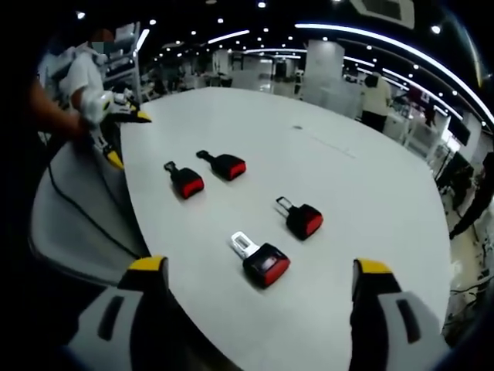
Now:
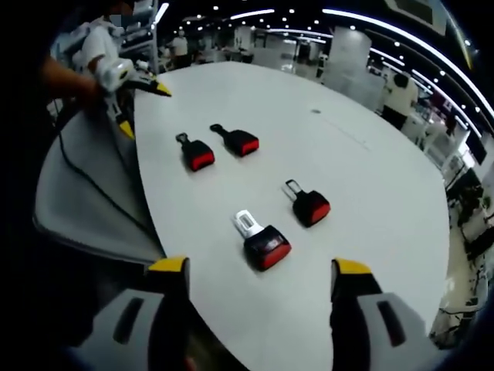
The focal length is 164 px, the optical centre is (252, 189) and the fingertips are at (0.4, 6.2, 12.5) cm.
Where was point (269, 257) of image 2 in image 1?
[270, 274]
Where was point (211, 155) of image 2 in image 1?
[200, 182]
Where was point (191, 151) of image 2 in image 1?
[181, 179]
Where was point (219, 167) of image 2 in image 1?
[209, 192]
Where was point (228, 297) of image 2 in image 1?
[234, 317]
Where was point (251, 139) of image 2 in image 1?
[237, 162]
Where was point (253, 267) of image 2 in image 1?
[255, 286]
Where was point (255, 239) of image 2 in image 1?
[253, 258]
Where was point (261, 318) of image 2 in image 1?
[269, 333]
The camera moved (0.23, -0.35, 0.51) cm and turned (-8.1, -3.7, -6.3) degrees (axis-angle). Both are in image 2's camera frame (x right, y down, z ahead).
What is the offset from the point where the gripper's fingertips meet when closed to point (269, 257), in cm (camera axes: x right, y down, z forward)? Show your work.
Match in image 1: (270, 274)
Lens distortion: small
Corrected for the turn = (270, 274) rotated by (8.1, 3.7, 6.3) degrees = (272, 249)
Parallax in y = 249 - 257 = -8 px, too small to triangulate
Depth ≈ 18.8 cm
Right of the camera ≈ 2.2 cm
Down from the camera ≈ 8.4 cm
From the fingertips = (right, down, depth) - fingertips = (2.2, 8.4, 18.8) - (0.4, 6.2, 12.5) = (1.8, 2.2, 6.3) cm
Between the fingers? no
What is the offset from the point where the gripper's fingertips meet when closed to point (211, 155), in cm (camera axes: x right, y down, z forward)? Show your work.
Match in image 1: (200, 182)
Lens distortion: small
Corrected for the turn = (200, 182) rotated by (8.1, 3.7, 6.3) degrees = (213, 154)
Parallax in x = 213 - 211 = 2 px, too small to triangulate
Depth ≈ 30.0 cm
Right of the camera ≈ -7.8 cm
Down from the camera ≈ -6.4 cm
From the fingertips = (right, down, depth) - fingertips = (-7.8, -6.4, 30.0) - (0.4, 6.2, 12.5) = (-8.2, -12.6, 17.5) cm
Between the fingers? no
